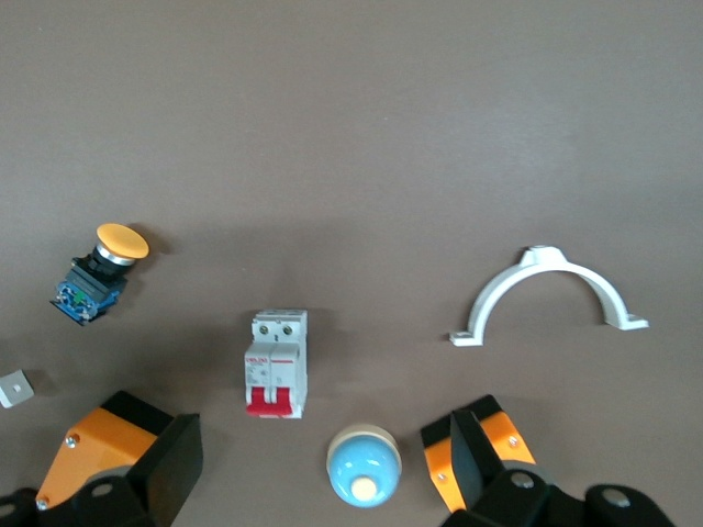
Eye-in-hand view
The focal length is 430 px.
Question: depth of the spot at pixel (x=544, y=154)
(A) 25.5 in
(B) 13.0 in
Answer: (B)

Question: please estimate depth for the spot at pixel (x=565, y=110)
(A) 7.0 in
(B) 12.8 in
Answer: (B)

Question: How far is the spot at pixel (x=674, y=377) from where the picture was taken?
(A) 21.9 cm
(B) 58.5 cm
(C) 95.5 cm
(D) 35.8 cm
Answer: (D)

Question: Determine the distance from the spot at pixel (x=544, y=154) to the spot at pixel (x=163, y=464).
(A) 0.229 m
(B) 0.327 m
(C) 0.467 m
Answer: (B)

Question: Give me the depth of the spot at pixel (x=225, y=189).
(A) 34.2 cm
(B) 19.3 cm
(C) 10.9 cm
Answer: (A)

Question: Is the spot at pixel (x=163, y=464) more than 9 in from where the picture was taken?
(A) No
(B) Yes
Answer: (A)

